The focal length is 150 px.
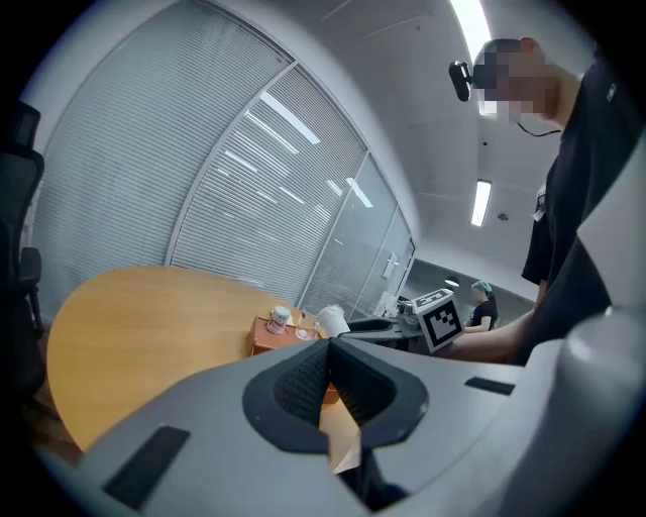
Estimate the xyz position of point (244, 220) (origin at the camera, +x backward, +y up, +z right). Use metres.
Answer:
(-0.890, 0.244, -0.509)

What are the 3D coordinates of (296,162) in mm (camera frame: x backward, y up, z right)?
(-983, 701, -206)

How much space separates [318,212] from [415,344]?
1196mm

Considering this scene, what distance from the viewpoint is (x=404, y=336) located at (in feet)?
0.64

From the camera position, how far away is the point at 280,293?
123.8 centimetres

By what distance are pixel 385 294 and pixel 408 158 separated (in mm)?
2247

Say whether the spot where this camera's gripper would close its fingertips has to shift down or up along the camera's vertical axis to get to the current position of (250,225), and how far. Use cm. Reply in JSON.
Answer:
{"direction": "up", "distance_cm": 27.1}

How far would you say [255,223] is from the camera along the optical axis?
944 millimetres

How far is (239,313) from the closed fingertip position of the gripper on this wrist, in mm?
601

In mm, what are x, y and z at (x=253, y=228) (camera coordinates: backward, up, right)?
(-946, 200, -470)

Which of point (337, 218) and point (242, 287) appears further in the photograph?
point (337, 218)

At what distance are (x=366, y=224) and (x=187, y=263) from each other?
1.73 m

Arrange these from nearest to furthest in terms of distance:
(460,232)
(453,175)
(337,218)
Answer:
1. (337,218)
2. (453,175)
3. (460,232)

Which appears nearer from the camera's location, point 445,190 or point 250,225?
point 250,225

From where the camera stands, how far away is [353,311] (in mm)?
2178

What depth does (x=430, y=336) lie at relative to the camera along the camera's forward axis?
174 mm

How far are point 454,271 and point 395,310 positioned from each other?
268.0 cm

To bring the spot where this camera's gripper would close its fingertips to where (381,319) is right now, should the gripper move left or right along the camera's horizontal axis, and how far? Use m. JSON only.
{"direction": "right", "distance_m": 0.095}

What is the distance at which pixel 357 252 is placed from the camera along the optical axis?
1799 millimetres

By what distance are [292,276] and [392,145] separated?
212.2 cm

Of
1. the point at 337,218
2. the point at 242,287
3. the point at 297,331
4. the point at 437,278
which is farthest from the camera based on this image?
the point at 437,278

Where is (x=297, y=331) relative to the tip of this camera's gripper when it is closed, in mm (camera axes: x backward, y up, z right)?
(-373, -194, -101)

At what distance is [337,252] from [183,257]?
128.4 centimetres

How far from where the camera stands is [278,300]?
912 mm

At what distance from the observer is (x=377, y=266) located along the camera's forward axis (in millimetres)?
2236

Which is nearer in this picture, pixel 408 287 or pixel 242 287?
pixel 242 287

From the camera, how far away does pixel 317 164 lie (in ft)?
3.61
